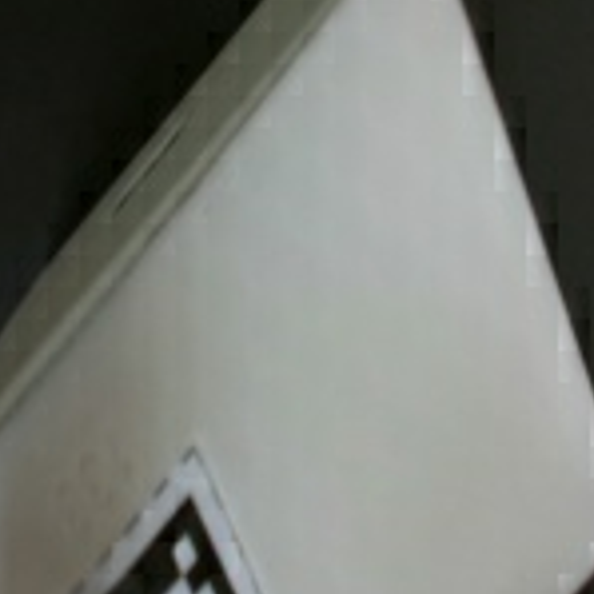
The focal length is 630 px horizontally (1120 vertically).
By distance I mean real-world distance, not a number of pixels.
distance between pixel [376, 532] and pixel [348, 312]:
0.02 meters
pixel [109, 388] distance to camera:
0.09 meters
distance camera to pixel [380, 297]:
0.09 meters
viewer distance to pixel [348, 312]:
0.09 meters
